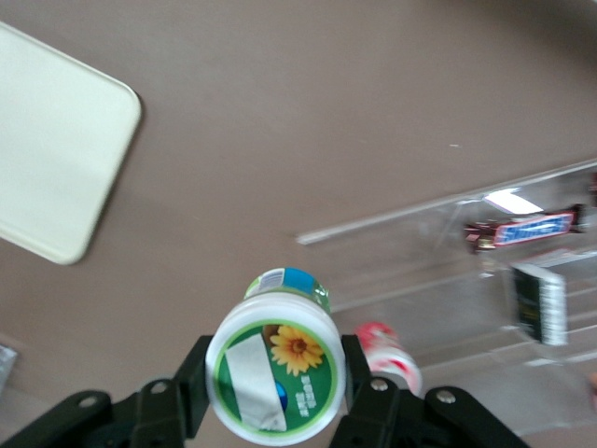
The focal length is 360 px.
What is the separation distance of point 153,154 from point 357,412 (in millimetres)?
480

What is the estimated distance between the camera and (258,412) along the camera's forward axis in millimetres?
131

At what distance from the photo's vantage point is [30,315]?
0.523 m

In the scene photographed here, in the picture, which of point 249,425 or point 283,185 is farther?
point 283,185

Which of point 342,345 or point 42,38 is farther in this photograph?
point 42,38

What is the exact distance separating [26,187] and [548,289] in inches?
25.99

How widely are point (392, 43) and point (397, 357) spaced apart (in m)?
0.388

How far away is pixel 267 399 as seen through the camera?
5.13 inches

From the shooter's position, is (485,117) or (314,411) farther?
(485,117)

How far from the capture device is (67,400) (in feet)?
0.324

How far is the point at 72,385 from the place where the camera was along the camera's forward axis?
1.754 feet

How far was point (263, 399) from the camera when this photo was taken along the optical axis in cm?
13.0

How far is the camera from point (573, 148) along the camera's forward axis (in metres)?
0.479

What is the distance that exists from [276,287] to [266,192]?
33.8cm

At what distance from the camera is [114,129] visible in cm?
48.8

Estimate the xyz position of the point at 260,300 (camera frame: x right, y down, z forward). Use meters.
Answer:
(-0.016, 0.029, 0.138)

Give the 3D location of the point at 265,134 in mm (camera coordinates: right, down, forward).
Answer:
(-51, -121, 487)

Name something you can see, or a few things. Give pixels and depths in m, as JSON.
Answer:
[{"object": "red gum bottle", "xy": [391, 357], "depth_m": 0.340}]
